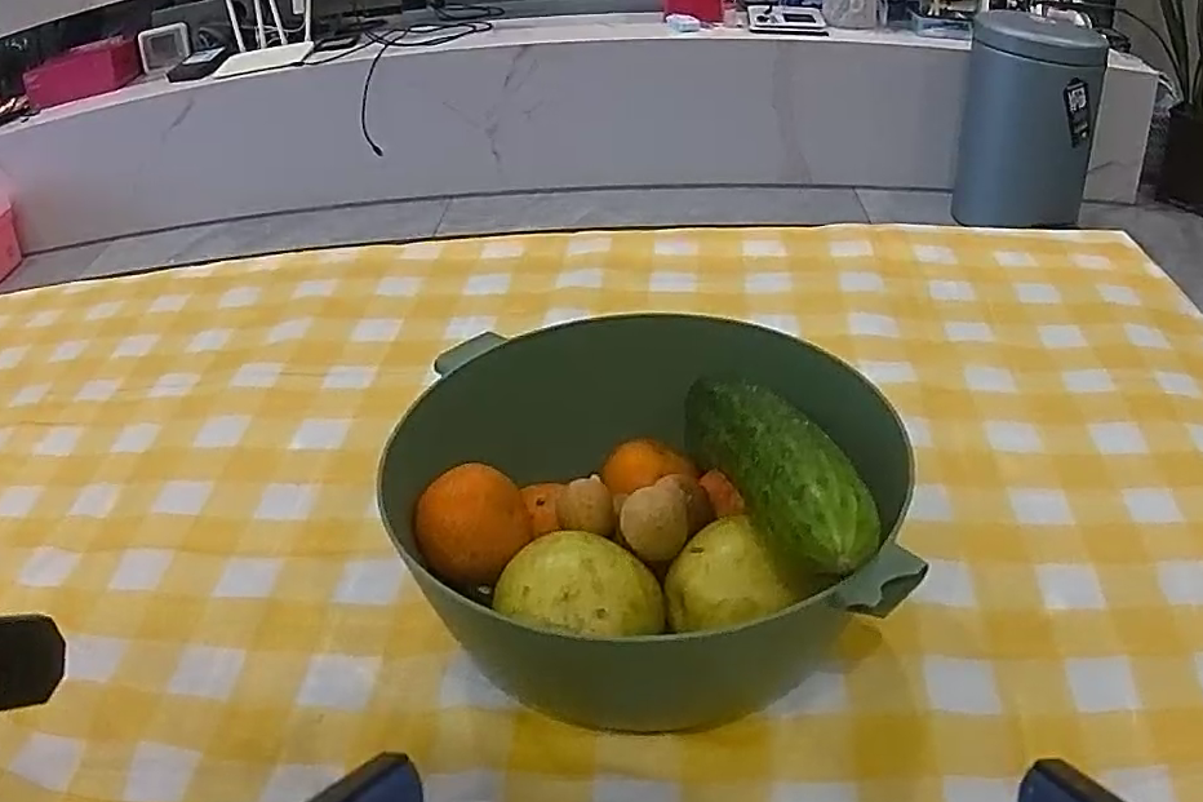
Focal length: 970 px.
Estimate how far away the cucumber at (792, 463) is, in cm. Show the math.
Real size ≈ 3.8 cm
Edges: (742, 502), (830, 436)
Size in pixels = √((830 - 742)² + (502 - 436)²) = 110 px
Depth = focal length · real size / size in pixels = 970 · 3.8 / 110 = 33.5 cm
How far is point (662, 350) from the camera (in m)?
0.426
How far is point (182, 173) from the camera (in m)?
1.648
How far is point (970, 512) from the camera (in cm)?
45.1
